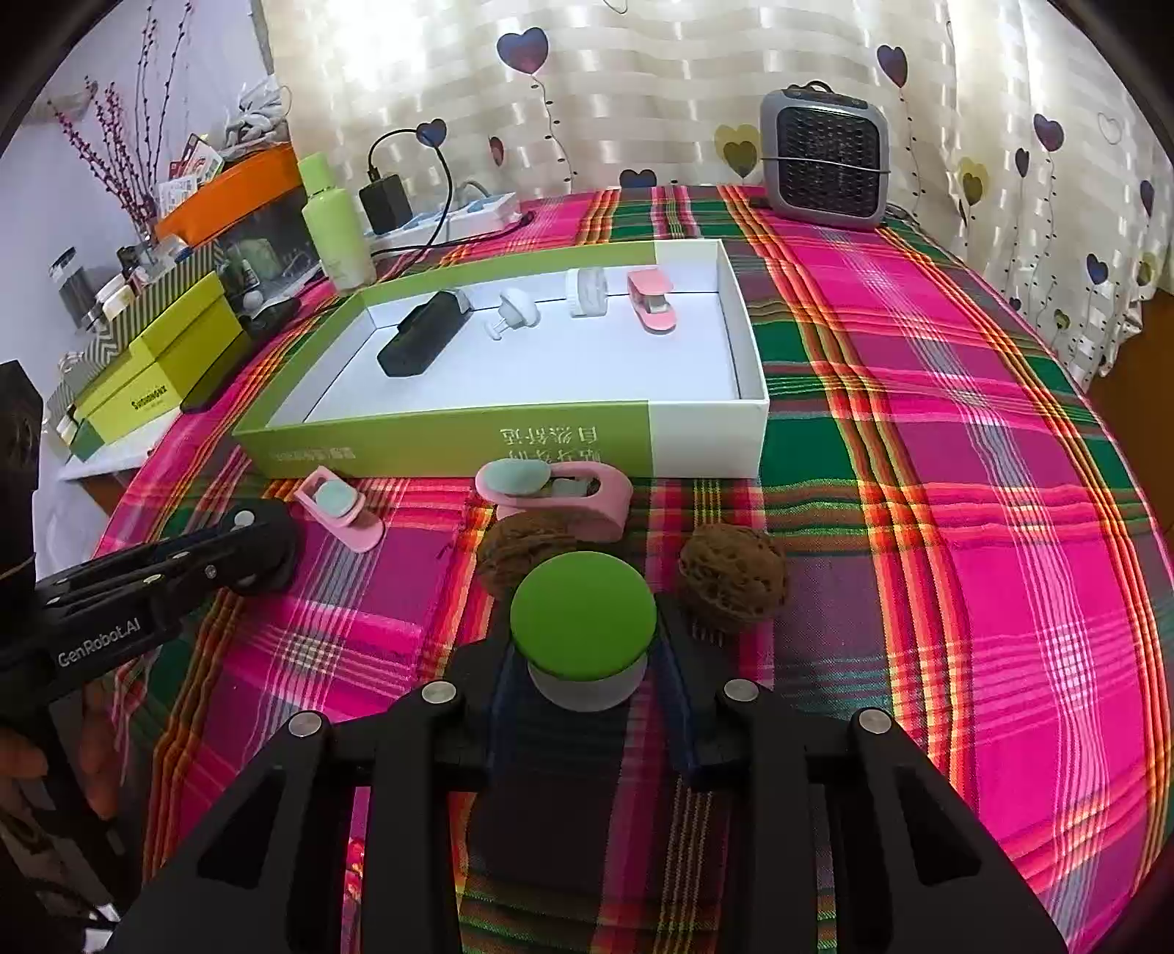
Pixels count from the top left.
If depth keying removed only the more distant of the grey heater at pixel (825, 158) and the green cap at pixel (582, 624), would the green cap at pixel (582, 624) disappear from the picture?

No

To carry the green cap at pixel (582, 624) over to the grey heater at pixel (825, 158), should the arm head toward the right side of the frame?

Yes

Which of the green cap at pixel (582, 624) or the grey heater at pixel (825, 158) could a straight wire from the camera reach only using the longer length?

The grey heater

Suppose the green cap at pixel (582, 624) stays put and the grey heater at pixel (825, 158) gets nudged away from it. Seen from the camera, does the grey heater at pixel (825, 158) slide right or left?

Right

